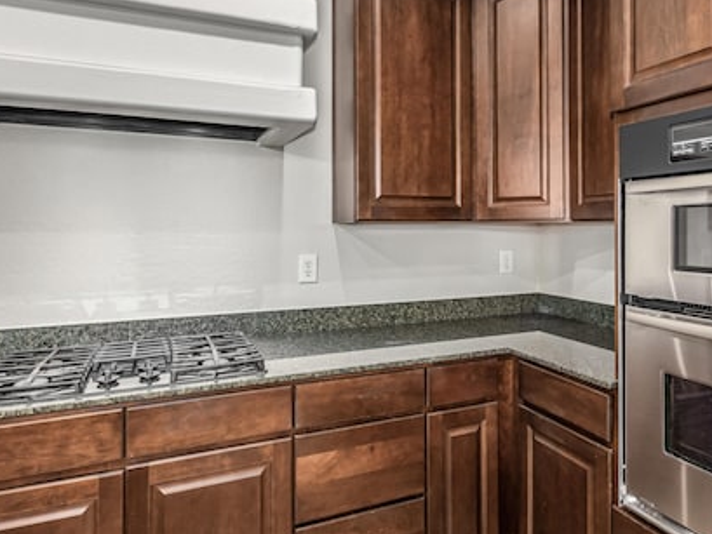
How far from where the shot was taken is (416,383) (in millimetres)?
1908

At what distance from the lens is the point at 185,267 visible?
222cm

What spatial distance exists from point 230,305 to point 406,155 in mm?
908

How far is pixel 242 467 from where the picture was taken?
173 centimetres

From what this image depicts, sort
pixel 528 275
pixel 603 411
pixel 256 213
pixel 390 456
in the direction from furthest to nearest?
pixel 528 275, pixel 256 213, pixel 390 456, pixel 603 411

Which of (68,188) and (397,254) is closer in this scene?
(68,188)

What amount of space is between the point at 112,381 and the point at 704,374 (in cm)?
155

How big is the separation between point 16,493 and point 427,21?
6.52 feet

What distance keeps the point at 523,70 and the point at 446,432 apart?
1416 mm

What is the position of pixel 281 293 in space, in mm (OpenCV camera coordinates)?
(-296, 104, 2355)

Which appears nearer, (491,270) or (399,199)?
(399,199)

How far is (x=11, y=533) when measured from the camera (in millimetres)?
1558

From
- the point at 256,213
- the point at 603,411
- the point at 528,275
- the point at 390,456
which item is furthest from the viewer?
the point at 528,275

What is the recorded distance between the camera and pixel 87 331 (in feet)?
6.91

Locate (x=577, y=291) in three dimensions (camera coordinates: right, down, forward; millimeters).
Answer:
(1042, 114, 2525)

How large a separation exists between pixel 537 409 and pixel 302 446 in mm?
802

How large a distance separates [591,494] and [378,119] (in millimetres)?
1468

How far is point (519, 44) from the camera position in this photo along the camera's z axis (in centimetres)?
213

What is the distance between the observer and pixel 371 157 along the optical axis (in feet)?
6.88

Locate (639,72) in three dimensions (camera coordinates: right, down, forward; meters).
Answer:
(0.76, -0.53, 1.40)

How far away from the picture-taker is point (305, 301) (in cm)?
239

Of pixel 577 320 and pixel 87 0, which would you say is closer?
pixel 87 0

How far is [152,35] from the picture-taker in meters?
1.68
